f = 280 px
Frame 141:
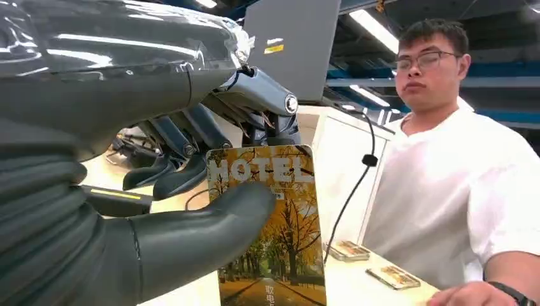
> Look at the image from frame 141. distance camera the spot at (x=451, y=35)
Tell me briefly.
Measured from the camera, the spot at (x=451, y=35) is 60 cm away.
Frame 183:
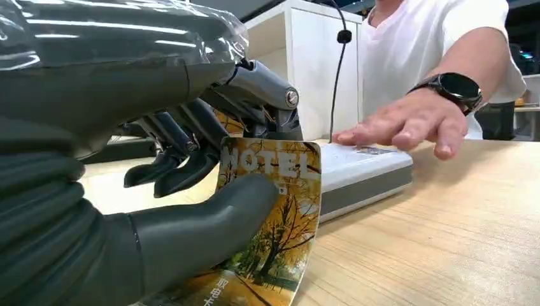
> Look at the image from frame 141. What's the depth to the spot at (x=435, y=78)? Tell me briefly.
Along the camera's viewing axis, the spot at (x=435, y=78) is 62 cm out.
